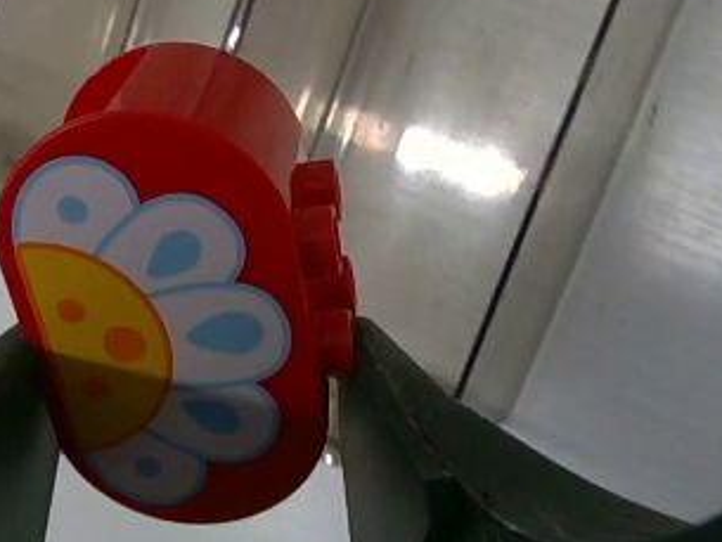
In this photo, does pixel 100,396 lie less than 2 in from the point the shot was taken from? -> No.
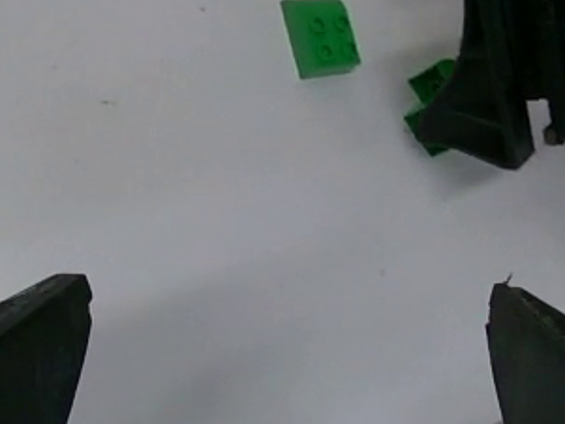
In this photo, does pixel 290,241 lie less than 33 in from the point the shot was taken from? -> Yes.
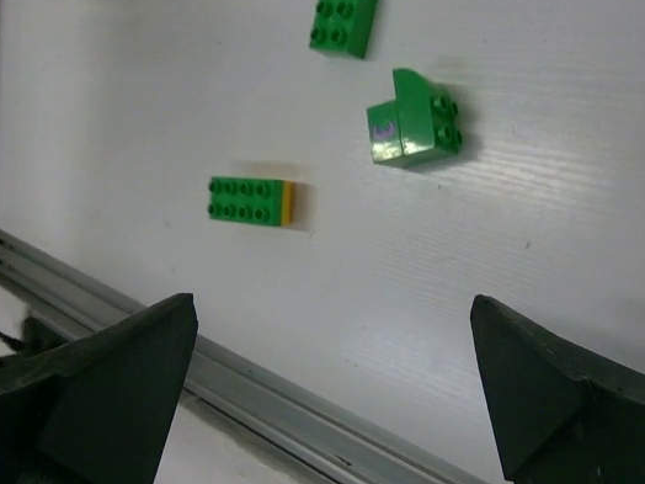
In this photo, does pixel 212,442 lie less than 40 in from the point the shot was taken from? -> Yes.
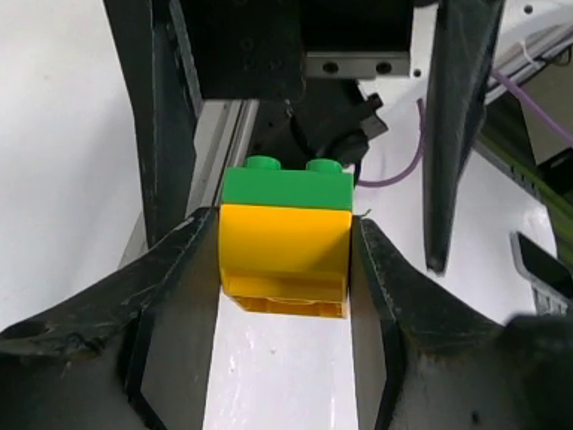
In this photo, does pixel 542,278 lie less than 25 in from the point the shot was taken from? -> No.
